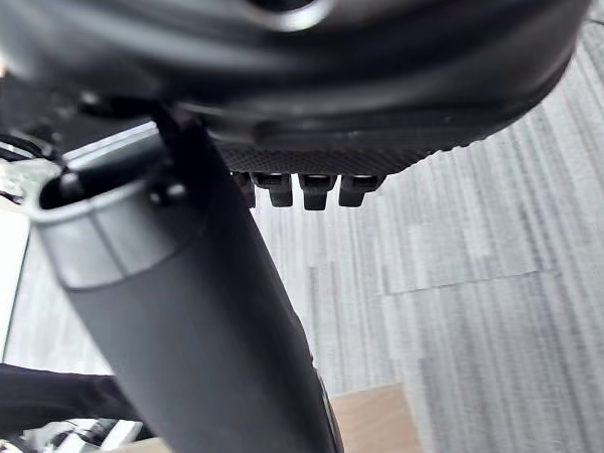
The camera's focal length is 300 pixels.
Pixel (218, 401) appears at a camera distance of 6.0cm.
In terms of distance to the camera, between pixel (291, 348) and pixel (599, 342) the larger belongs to pixel (599, 342).
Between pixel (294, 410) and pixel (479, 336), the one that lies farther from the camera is pixel (479, 336).
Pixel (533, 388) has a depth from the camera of 49.7cm.
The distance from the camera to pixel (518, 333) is 52.6cm.
